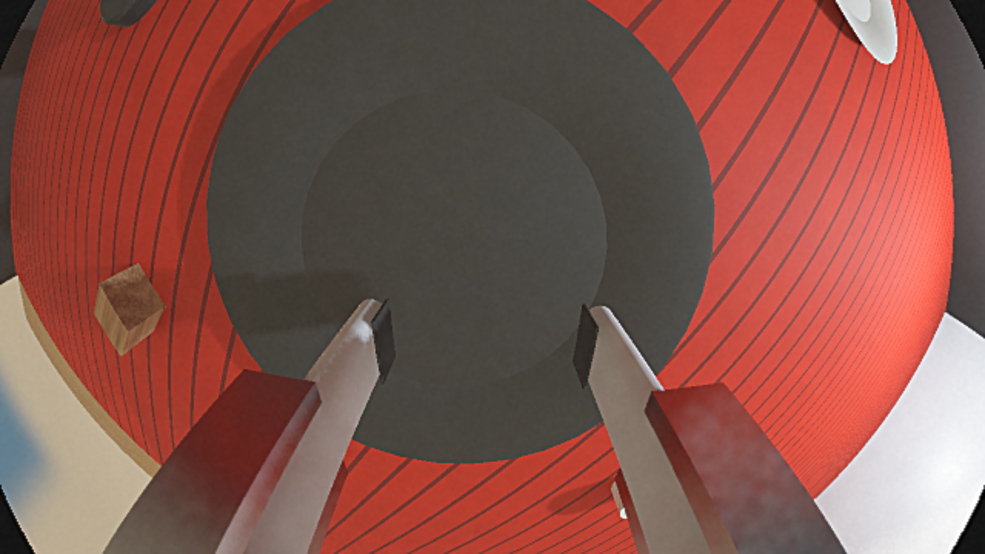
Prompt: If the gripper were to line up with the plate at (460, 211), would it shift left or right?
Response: Left

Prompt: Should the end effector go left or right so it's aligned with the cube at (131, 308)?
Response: Left

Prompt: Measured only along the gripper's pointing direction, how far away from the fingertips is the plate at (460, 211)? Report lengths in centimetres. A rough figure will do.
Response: 4cm

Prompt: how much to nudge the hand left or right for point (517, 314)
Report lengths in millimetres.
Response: 15mm right

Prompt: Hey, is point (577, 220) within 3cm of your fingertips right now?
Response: No

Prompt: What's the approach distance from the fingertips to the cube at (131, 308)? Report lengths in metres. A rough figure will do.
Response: 0.01m

